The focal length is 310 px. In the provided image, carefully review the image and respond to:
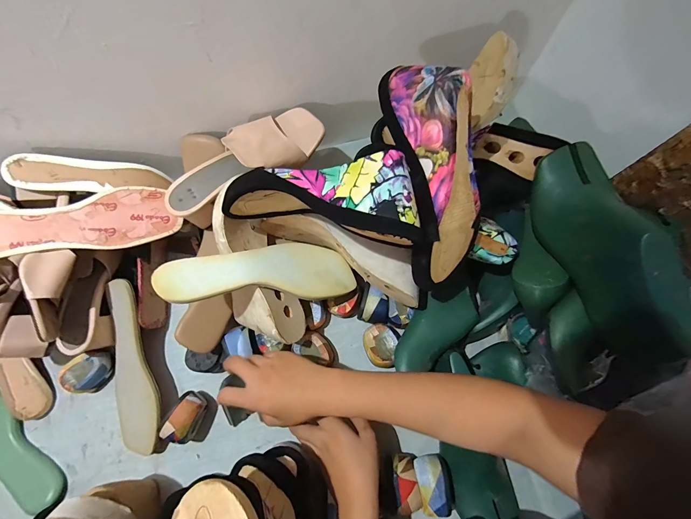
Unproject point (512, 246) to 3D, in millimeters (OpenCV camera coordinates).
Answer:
(197, -16, 367)

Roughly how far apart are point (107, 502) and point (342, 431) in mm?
259

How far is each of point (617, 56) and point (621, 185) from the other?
156 mm

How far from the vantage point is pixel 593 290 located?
31.3 centimetres

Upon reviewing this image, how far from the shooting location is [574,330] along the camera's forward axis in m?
0.34

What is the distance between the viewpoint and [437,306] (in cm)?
41.5

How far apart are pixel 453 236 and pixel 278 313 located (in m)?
0.23

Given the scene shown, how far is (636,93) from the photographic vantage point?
36.6 centimetres

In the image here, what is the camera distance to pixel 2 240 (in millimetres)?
383

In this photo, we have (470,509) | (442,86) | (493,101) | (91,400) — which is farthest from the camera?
(91,400)

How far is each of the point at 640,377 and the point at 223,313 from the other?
1.672 ft

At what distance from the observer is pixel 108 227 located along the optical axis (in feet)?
1.37

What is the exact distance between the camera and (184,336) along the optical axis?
0.41 metres

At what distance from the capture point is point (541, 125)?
542 mm

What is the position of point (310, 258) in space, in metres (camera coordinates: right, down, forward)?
(-0.049, -0.002, 0.439)

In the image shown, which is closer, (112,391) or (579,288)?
(579,288)

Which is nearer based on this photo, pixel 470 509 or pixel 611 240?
pixel 611 240

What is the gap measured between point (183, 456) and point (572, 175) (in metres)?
0.62

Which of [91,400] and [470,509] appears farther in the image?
[91,400]

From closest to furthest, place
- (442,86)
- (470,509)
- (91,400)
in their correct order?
1. (442,86)
2. (470,509)
3. (91,400)

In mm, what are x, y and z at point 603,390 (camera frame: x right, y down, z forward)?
(305, 155, 368)

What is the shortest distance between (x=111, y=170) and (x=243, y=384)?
0.36 metres

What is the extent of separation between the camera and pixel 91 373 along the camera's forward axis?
451mm
